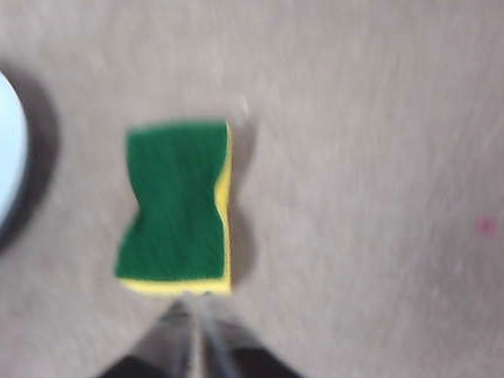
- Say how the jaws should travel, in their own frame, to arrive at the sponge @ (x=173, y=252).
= Left 0.5 inches, down 2.2 inches, forward 5.9 inches.
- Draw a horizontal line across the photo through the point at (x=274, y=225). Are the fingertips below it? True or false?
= True.
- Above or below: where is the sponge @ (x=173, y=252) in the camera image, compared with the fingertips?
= Above.
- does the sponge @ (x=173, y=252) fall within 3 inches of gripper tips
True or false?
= False.
